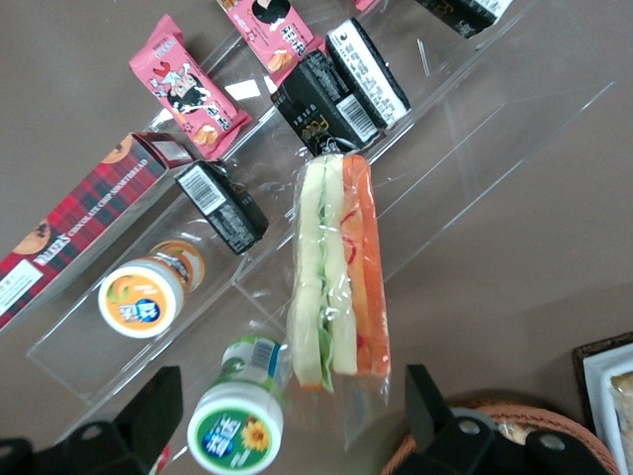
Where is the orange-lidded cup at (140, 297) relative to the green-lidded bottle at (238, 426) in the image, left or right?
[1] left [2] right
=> 1
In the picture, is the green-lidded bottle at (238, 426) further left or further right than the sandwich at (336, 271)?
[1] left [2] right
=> 1
